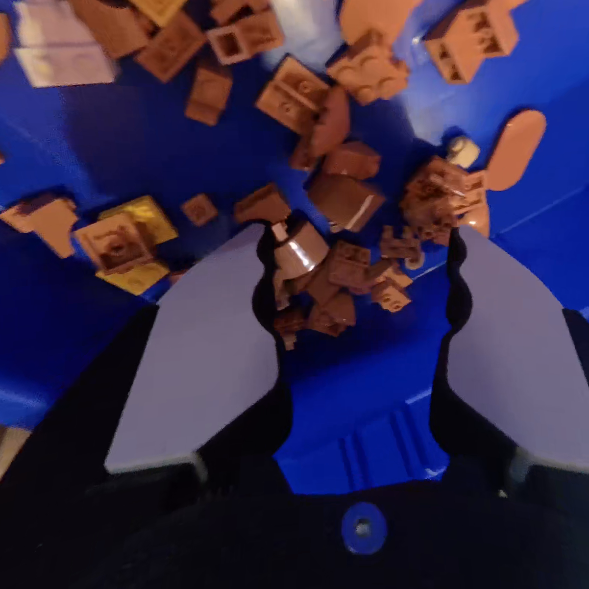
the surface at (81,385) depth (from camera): 0.081 m
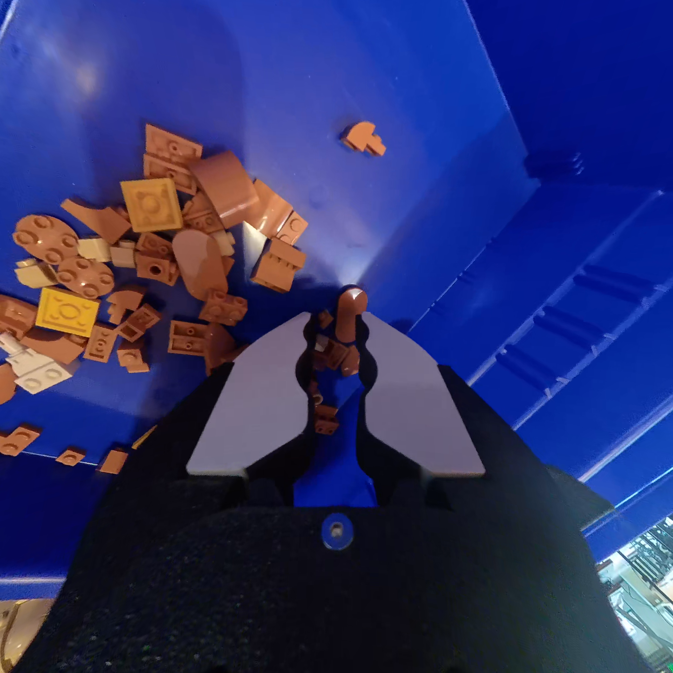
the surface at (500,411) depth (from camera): 0.122 m
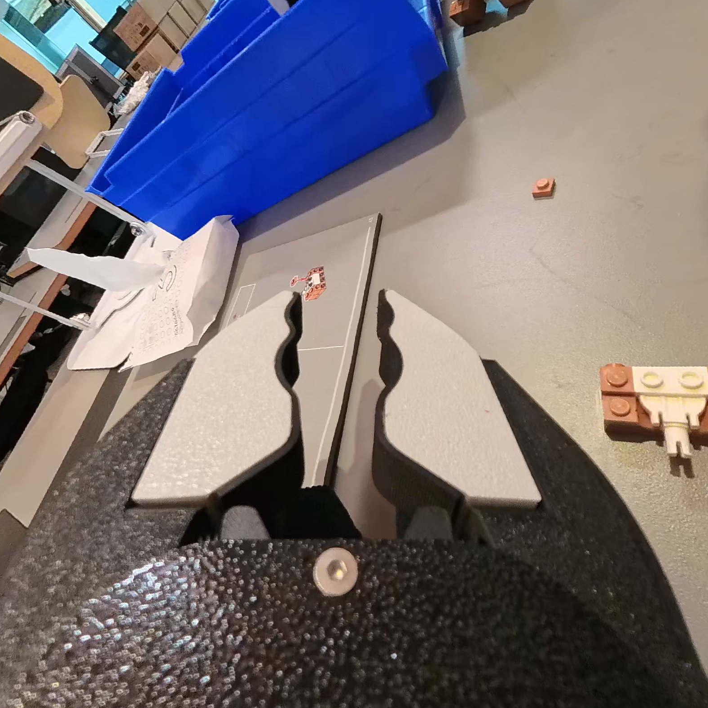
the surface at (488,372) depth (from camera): 0.091 m
